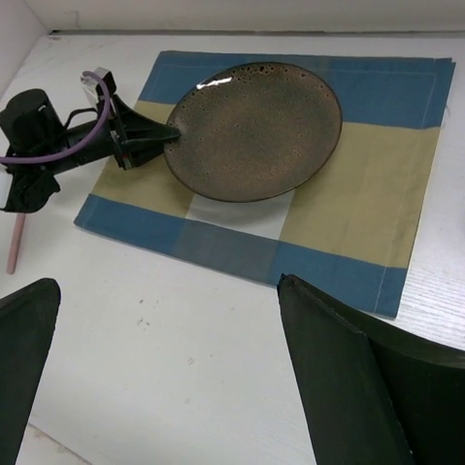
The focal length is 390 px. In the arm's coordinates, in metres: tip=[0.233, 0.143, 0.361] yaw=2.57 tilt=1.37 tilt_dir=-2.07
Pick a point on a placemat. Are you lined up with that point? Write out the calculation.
Placemat: at (340, 232)
Where the gripper would land if it went straight down: (278, 383)
Offset right in the image ≈ 0.097 m
Offset up in the image ≈ 0.168 m
Image right, in the arm's axes = (cos(yaw), sin(yaw)) = (cos(2.57), sin(2.57)) = (-0.841, 0.541)
Image up, in the arm's axes = (-sin(yaw), cos(yaw)) = (-0.541, -0.841)
Move = offset right × image right + offset up × image up = 0.097 × (-0.841, 0.541) + 0.168 × (-0.541, -0.841) = (-0.172, -0.089) m
Target = tip + move = (0.233, 0.143) + (-0.172, -0.089) = (0.061, 0.054) m
Length of the move = √((-0.172)² + (-0.089)²) = 0.194 m
Lined up (within 0.02 m)? 0.194 ≥ 0.02, so no
